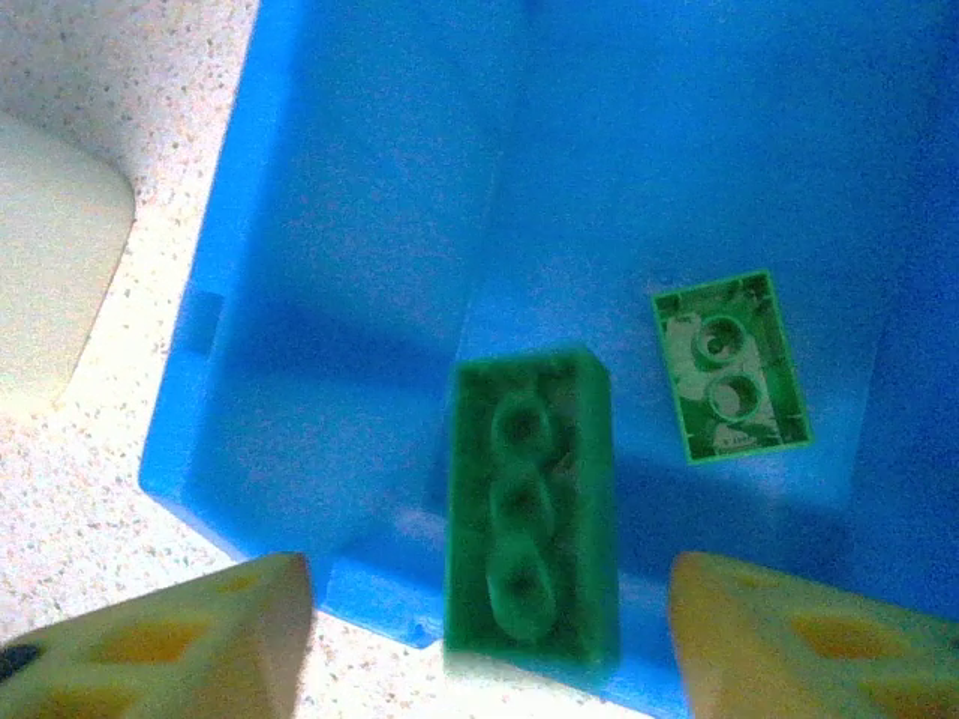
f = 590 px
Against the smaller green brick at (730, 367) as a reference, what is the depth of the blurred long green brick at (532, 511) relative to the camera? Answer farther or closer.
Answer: closer
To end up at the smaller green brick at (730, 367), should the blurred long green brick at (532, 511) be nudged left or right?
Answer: right
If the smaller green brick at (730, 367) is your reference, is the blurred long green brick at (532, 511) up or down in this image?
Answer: down
